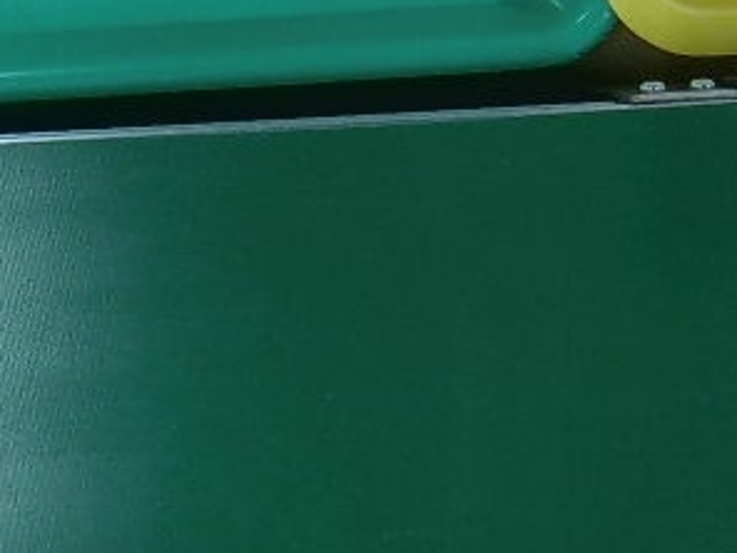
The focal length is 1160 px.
[INFO] the spot at column 733, row 275 z-depth: 35.0 centimeters.
[INFO] depth of the spot at column 516, row 384: 35.4 centimeters.
[INFO] real distance the spot at column 733, row 275 to the spot at column 591, row 85: 8.8 centimeters.
[INFO] the spot at column 342, row 536 distance from viewpoint: 36.0 centimeters.
[INFO] depth at the spot at column 591, row 85: 40.0 centimeters.
[INFO] the spot at column 419, row 422 observed depth: 35.4 centimeters.
[INFO] the spot at column 402, row 227 camera depth: 34.1 centimeters.
[INFO] the spot at column 728, row 496 z-depth: 36.5 centimeters.
